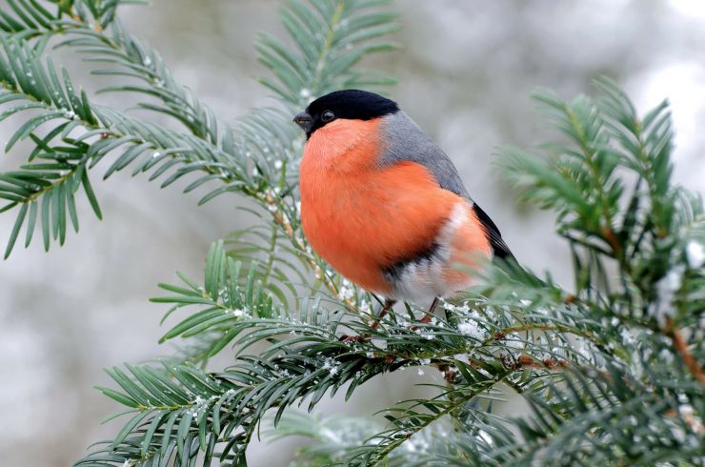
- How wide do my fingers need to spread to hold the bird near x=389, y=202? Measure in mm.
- Just about 76 millimetres.
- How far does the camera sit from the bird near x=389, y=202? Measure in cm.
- It's 50 centimetres away.
